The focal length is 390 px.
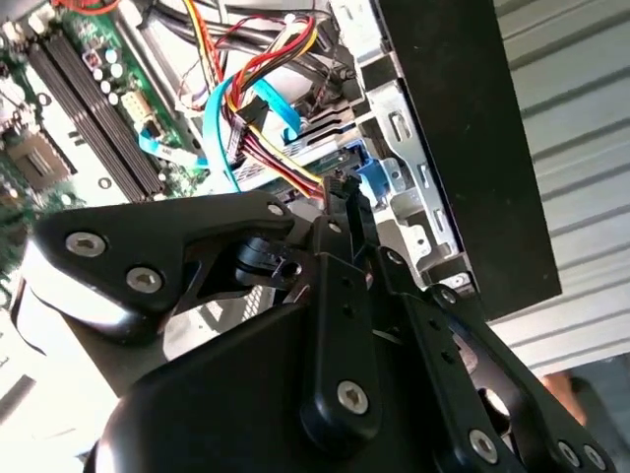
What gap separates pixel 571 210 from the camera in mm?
347

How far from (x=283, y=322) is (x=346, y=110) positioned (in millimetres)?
194

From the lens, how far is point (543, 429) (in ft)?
0.279

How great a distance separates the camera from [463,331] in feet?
0.366

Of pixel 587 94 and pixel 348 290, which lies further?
pixel 587 94

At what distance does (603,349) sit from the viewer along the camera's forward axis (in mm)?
413

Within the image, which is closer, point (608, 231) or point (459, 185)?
point (459, 185)

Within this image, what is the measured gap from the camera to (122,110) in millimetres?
298

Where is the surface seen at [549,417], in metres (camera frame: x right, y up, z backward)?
(0.055, -0.042, -0.089)

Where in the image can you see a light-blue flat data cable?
[214,121]

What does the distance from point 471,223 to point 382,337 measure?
9.0 centimetres

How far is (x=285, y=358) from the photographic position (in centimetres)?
7.4

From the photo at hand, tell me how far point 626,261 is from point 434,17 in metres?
0.365

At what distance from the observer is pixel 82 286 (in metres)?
0.065

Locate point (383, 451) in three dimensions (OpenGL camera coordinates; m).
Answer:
(0.012, -0.038, -0.067)

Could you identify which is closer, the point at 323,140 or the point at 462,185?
the point at 462,185

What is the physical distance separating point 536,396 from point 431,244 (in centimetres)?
9.7

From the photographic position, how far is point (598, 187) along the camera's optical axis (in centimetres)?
33.7
